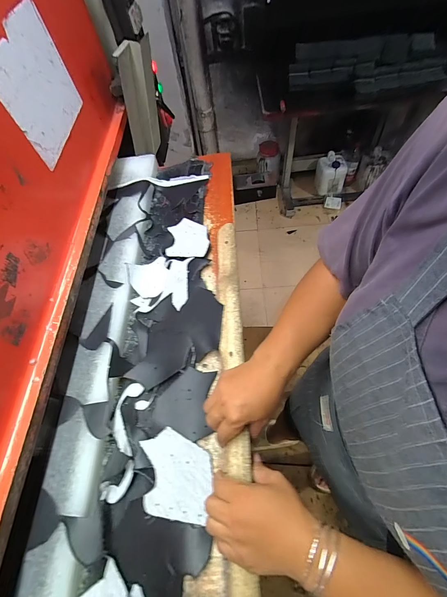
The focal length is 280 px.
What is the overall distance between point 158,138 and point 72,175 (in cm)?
39.4

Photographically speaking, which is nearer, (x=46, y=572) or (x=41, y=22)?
(x=46, y=572)

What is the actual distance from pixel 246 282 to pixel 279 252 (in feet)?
1.04

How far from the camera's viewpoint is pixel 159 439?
0.43 metres

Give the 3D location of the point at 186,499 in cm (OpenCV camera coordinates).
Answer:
(-5.0, 27.3, 38.4)

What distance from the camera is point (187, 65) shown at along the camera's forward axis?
1572 mm

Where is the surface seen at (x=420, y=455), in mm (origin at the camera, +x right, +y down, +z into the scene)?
(128, 102, 184)

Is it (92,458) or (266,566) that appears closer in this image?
(266,566)

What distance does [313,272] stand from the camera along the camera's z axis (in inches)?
16.51

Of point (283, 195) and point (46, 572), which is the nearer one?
point (46, 572)

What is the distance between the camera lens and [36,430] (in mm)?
396

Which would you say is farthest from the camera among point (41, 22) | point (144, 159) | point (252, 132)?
point (252, 132)

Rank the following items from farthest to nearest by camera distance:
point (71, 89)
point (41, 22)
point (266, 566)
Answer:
point (71, 89) > point (41, 22) > point (266, 566)

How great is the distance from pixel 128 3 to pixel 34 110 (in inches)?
21.79

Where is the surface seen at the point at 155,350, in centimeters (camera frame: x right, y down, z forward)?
(-12.5, 9.4, 51.8)

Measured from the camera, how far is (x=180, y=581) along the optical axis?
13.63 inches

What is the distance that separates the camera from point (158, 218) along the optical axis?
708 mm

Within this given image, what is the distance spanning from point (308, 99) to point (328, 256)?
129.1 centimetres

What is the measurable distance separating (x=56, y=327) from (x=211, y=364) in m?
0.26

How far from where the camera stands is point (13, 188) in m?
0.42

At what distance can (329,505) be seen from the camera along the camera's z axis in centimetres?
105.0

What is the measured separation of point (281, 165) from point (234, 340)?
1978 mm

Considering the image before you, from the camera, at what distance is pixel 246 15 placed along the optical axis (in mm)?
1354
